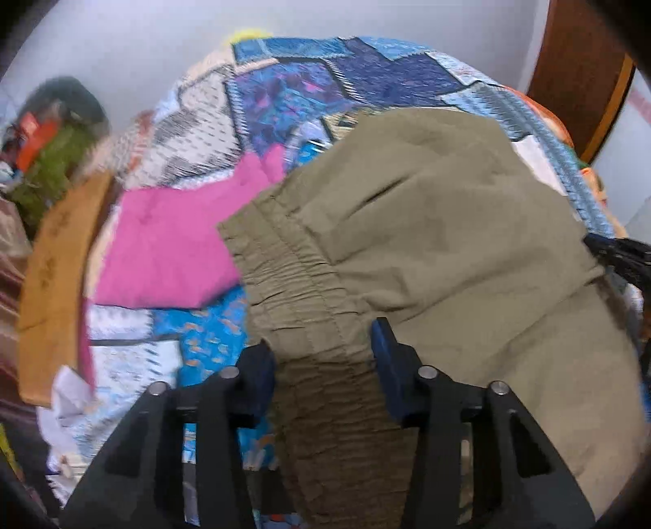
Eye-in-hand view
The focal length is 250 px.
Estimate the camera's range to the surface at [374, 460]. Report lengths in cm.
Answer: 8.3 centimetres
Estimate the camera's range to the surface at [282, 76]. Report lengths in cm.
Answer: 34.0 centimetres
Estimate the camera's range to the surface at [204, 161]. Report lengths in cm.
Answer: 31.0 centimetres
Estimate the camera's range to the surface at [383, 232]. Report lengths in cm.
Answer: 13.4 centimetres
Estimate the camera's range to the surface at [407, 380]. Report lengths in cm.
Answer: 7.4 centimetres
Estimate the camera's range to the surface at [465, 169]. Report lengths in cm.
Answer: 13.8 centimetres
